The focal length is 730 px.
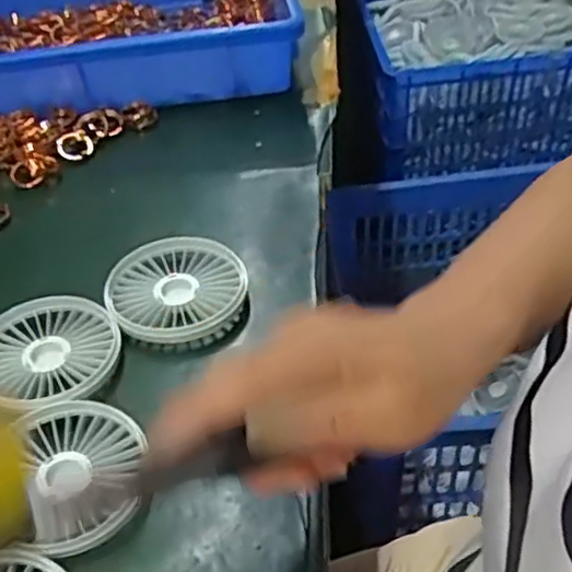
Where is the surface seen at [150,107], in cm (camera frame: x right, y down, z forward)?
(-11.5, -14.7, 63.0)

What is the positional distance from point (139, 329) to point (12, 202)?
18.1cm

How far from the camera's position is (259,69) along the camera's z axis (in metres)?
0.634

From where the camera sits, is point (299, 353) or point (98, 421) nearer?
point (299, 353)

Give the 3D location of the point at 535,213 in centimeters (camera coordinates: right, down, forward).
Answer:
(12.5, -3.5, 39.1)

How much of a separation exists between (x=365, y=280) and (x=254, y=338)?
76.5 cm

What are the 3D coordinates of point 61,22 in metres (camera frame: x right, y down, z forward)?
(-0.217, -0.251, 0.726)

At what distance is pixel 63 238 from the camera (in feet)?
1.677

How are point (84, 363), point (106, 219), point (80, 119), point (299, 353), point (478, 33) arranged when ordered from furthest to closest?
point (478, 33), point (80, 119), point (106, 219), point (84, 363), point (299, 353)

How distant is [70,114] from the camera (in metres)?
0.622

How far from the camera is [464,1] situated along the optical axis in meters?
1.698

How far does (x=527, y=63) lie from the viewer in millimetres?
1418

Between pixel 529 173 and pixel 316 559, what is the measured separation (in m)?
0.945

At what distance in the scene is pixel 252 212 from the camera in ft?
1.746

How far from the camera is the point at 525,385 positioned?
0.308 m

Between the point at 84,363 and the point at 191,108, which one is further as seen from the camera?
the point at 191,108

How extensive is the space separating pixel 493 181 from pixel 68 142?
2.532 ft

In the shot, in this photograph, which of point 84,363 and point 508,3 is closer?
point 84,363

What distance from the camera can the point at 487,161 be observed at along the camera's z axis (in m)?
1.517

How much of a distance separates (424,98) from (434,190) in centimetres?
34.8

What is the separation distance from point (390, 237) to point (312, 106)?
561mm

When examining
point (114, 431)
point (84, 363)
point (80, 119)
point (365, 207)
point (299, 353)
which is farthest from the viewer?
point (365, 207)

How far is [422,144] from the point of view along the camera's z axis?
4.922ft
